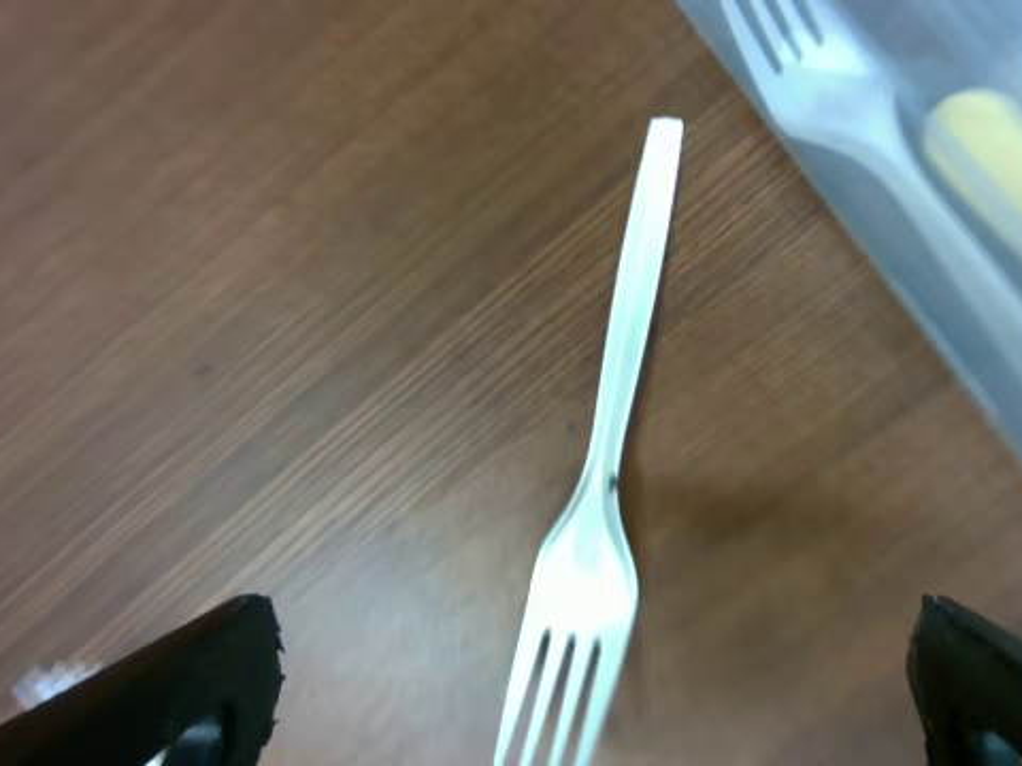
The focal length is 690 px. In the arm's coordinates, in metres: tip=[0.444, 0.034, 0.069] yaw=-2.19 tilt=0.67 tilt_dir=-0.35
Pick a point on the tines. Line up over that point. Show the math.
Tines: at (586, 690)
Going straight down, the gripper lands at: (657, 577)
Error right in the image ≈ -0.017 m
Error up in the image ≈ -0.028 m
Image right, in the arm's axes = (cos(yaw), sin(yaw)) = (cos(-2.19), sin(-2.19)) = (-0.580, -0.814)
Image up, in the arm's axes = (-sin(yaw), cos(yaw)) = (0.814, -0.580)
Move = error right × image right + error up × image up = -0.017 × (-0.580, -0.814) + (-0.028) × (0.814, -0.580) = (-0.013, 0.030) m
Goal = tip + move = (0.444, 0.034) + (-0.013, 0.030) = (0.431, 0.064) m
Distance to move = √((-0.013)² + 0.030²) = 0.033 m
Lined up already (within 0.02 m)? 0.033 ≥ 0.02, so no
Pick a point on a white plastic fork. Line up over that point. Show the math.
White plastic fork: at (603, 490)
Going straight down, the gripper lands at: (657, 577)
Error right in the image ≈ -0.014 m
Error up in the image ≈ 0.021 m
Image right, in the arm's axes = (cos(yaw), sin(yaw)) = (cos(-2.19), sin(-2.19)) = (-0.580, -0.814)
Image up, in the arm's axes = (-sin(yaw), cos(yaw)) = (0.814, -0.580)
Move = error right × image right + error up × image up = -0.014 × (-0.580, -0.814) + 0.021 × (0.814, -0.580) = (0.025, -0.001) m
Goal = tip + move = (0.444, 0.034) + (0.025, -0.001) = (0.469, 0.033) m
Distance to move = √(0.025² + (-0.001)²) = 0.025 m
Lined up already (within 0.02 m)? 0.025 ≥ 0.02, so no
